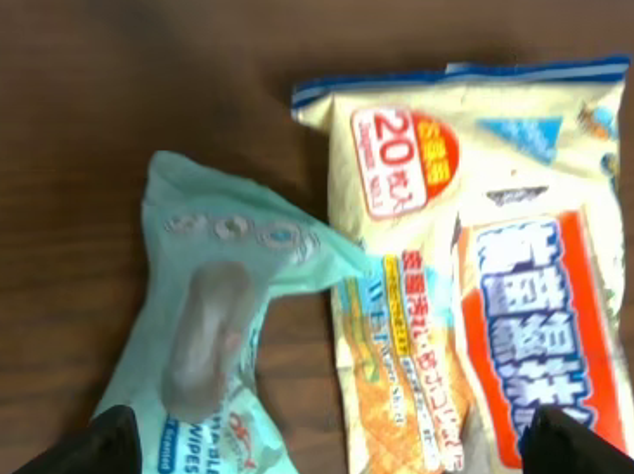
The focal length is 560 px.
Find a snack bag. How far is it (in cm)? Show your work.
Position in the image: (472, 173)
Endpoints: (334, 314), (621, 299)
Apparent size = sqrt((621 - 334)**2 + (314 - 299)**2) = 287 px
True size ~ 9.6 cm
Depth = focal length * true size / apparent size = 560 * 9.6 / 287 = 18.7 cm
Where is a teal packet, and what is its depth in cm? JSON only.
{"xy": [241, 251], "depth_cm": 17.3}
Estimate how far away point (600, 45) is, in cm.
31.4
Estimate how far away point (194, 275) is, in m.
0.17
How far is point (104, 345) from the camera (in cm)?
19.1
